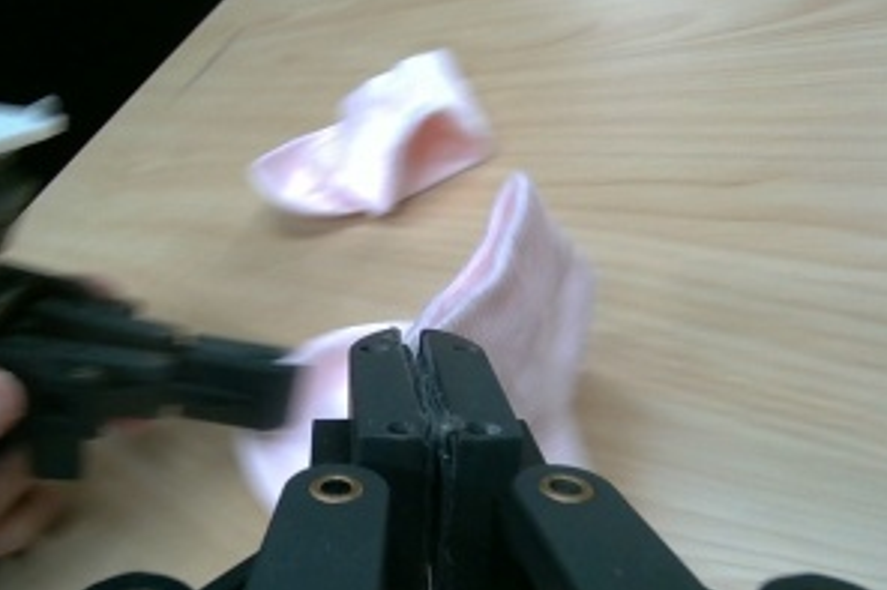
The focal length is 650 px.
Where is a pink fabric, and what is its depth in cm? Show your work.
Location: (409, 133)
Endpoints: (274, 203), (471, 95)
Size in the image = √((471 - 274)² + (203 - 95)²) = 225 px
Physical size ≈ 10.1 cm
Distance = focal length × physical size / size in the image = 650 × 10.1 / 225 = 29.2 cm
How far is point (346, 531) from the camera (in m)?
0.06
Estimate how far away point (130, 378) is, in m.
0.19
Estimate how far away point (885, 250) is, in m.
0.17
